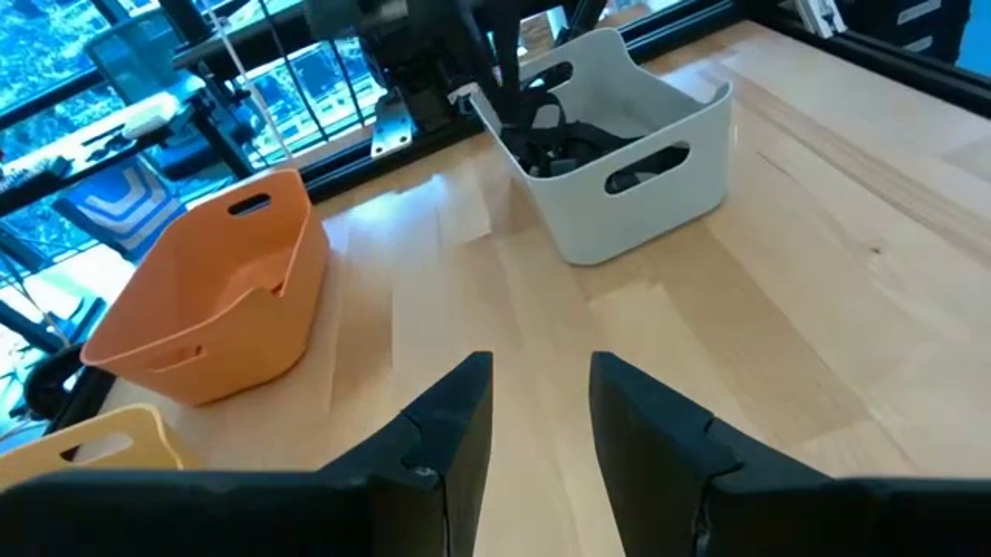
Is it true that the orange basket located at [202, 333] is anywhere but the right half of the image?
yes

If this photo were rotated 90 degrees clockwise, would the orange basket located at [202, 333] end up nearer the top or bottom?
top

